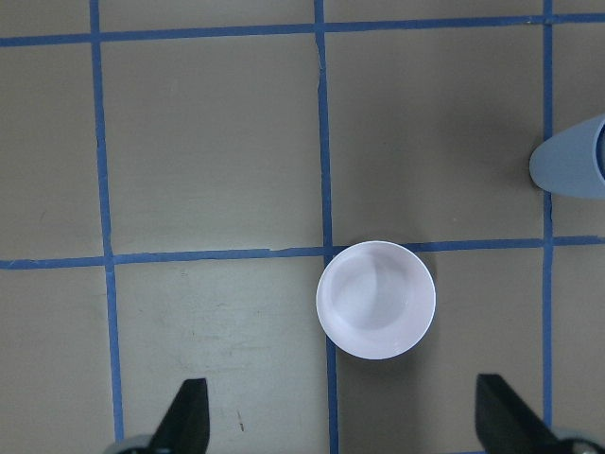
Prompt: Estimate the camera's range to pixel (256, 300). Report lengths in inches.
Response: 19.0

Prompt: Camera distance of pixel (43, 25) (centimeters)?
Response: 46.6

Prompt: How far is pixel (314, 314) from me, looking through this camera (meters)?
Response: 0.483

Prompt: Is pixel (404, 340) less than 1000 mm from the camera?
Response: yes

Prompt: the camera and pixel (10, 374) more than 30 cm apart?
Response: yes

